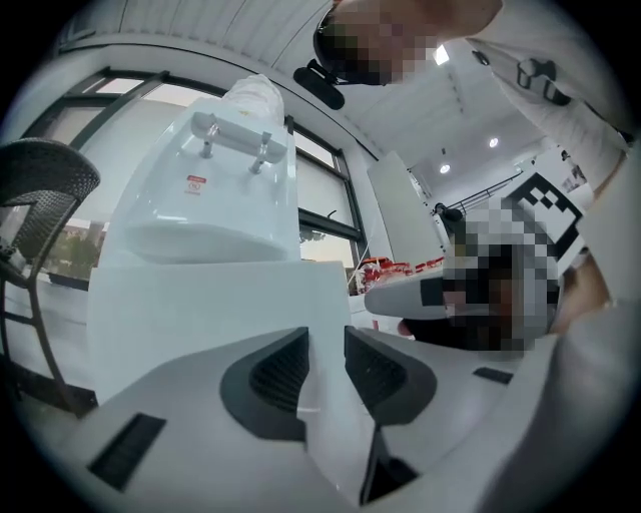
Question: Please tell me the depth of the point at 430,146 as seen from the camera. Give it in centimeters.
Answer: Around 220 cm.

Question: How far is the point at 419,132 from where the picture was taken (centimeters)?
Answer: Roughly 196 cm.

Question: How much more distant than the point at 438,298 is the point at 214,254 (centimeters)?
Answer: The gap is 7 cm.

Question: ok so the point at 411,204 and the point at 419,159, which one is further away from the camera in this shot
Answer: I think the point at 419,159.

Question: What's the as-the-crow-flies distance from the point at 214,254 to the point at 233,175 (centimeters)?
Answer: They're about 19 cm apart.

